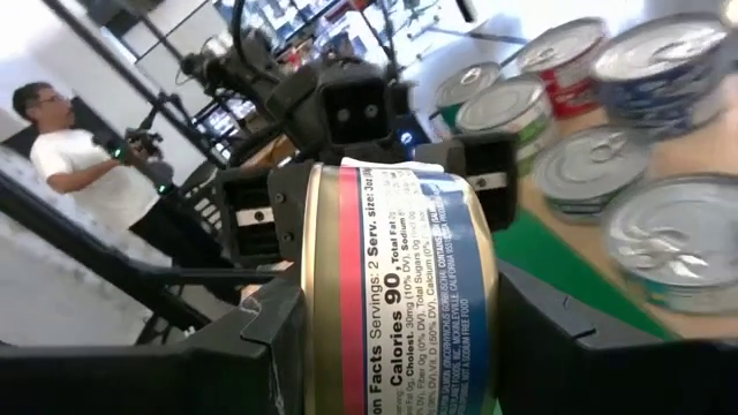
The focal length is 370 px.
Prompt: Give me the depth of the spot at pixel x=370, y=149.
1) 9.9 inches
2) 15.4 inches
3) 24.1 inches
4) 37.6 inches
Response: 1)

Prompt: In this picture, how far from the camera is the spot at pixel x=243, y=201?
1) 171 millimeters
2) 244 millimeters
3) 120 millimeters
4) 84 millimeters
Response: 2)

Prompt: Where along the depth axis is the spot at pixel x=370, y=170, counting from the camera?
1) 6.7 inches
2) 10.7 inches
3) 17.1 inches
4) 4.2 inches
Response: 4)

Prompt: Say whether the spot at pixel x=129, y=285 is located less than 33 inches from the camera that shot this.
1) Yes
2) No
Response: 1)

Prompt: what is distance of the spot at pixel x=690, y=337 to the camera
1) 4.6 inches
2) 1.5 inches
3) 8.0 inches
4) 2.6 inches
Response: 3)

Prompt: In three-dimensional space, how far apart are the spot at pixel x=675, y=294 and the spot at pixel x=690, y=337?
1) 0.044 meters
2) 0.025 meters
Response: 2)

